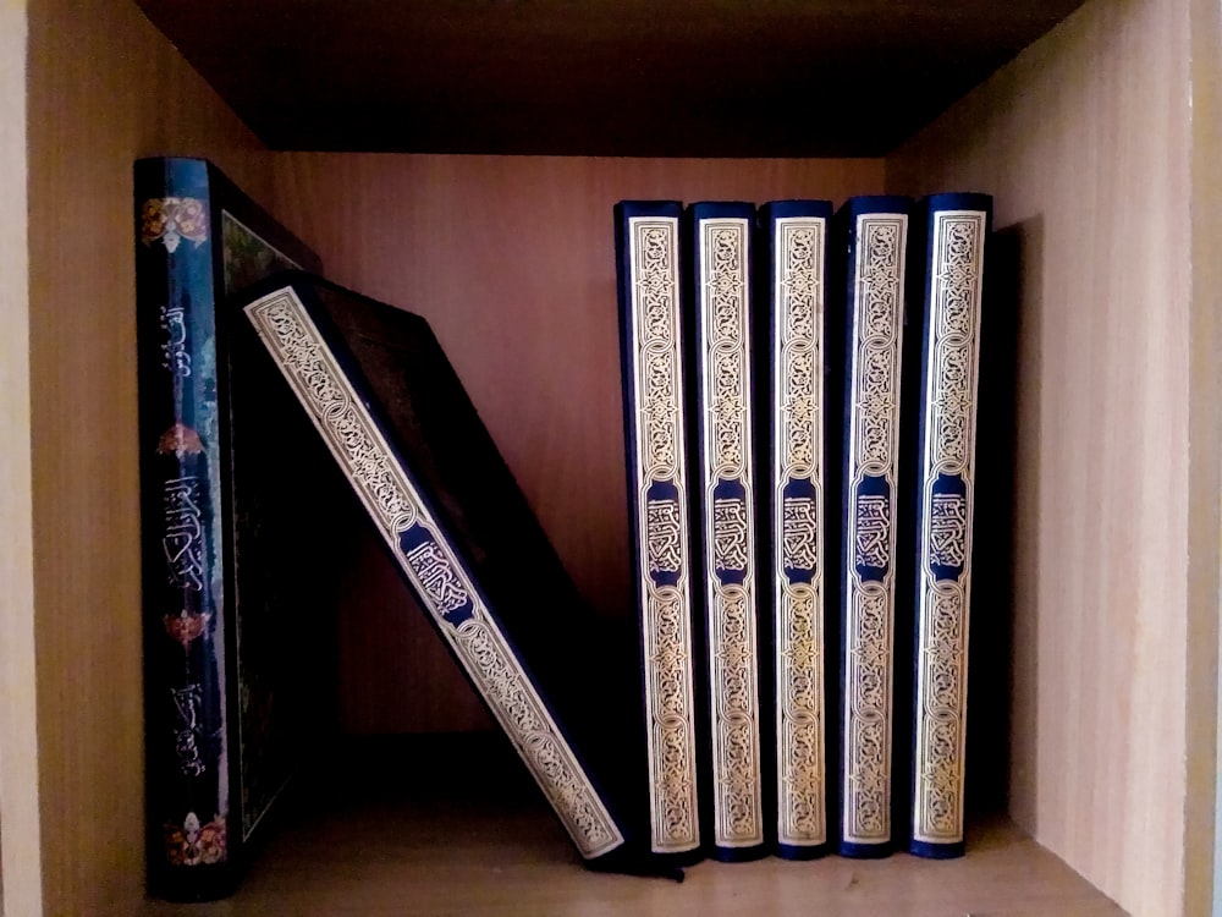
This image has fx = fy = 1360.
How much farther away does the point at (1039, 777) sit than the point at (95, 636), in m? Format: JSON
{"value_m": 0.092}
How much farther away does the point at (343, 655) sit than the point at (1221, 718), in m? Format: JSON
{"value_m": 0.253}
what is distance of the dark book cover near (202, 537) to the camera
Use m. Format: JSON
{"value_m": 0.496}
Determine the distance from the dark book cover near (202, 537) to the point at (343, 655). Use m. Format: JSON
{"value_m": 0.233}
Could you tell me how far apart the point at (95, 636) and the point at (1221, 718) really are, in m? Format: JSON
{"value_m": 0.381}
